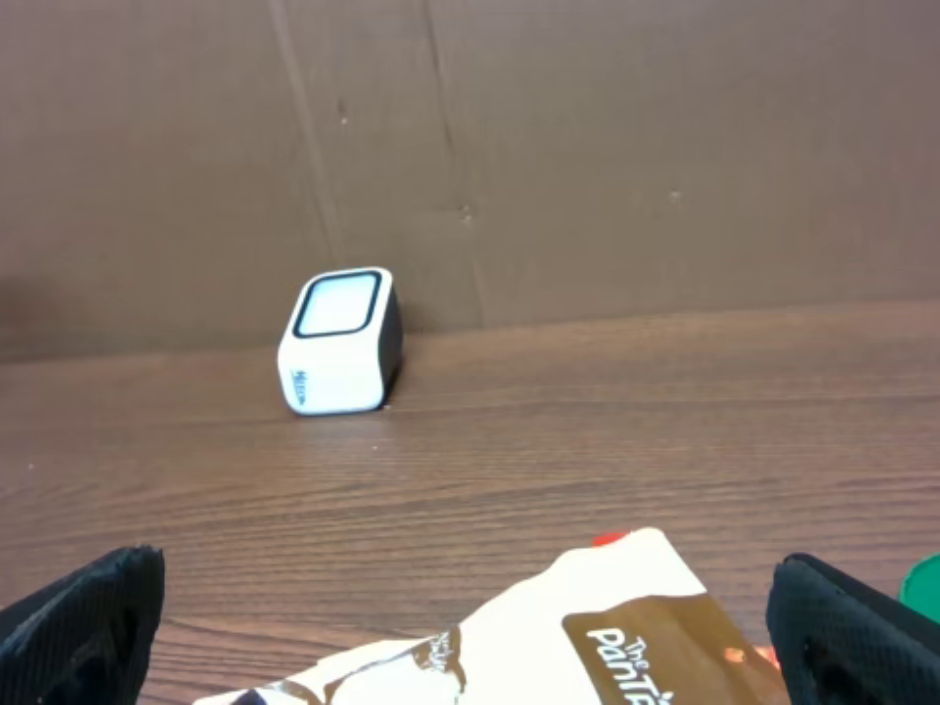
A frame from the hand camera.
Q: if the hand moves 7 cm straight ahead, does it still fall short of the packet
A: Yes.
Q: left/right distance from the fingertips to the packet
I need it in cm.
A: Right 5.1 cm.
